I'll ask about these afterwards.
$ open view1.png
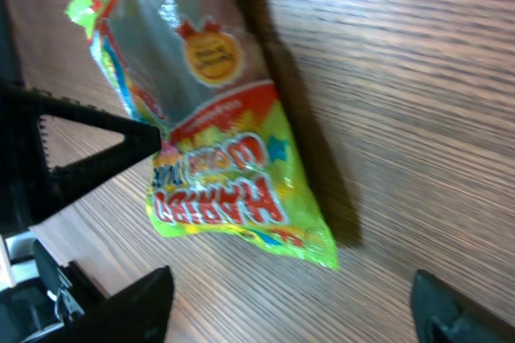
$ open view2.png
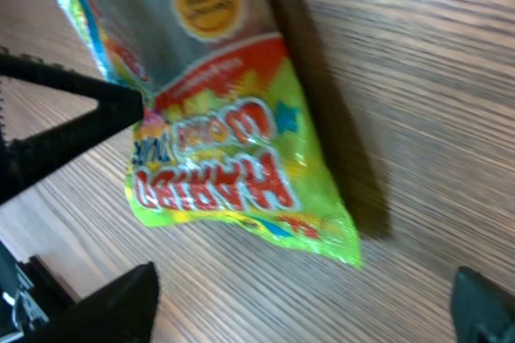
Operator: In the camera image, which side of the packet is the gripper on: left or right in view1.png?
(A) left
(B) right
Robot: (B) right
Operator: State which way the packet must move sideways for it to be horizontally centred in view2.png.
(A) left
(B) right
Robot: (B) right
